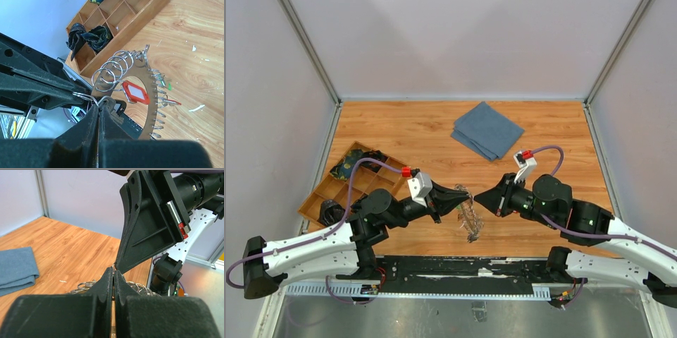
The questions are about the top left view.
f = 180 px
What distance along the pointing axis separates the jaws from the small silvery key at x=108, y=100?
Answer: 1.5 cm
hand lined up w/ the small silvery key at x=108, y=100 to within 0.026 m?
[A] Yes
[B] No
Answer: [A] Yes
